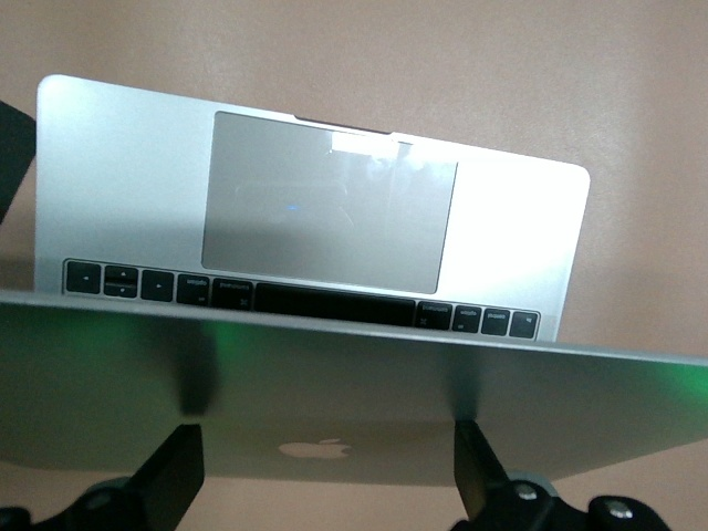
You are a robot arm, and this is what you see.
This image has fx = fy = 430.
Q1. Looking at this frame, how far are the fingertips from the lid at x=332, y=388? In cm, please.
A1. 4.9 cm away.

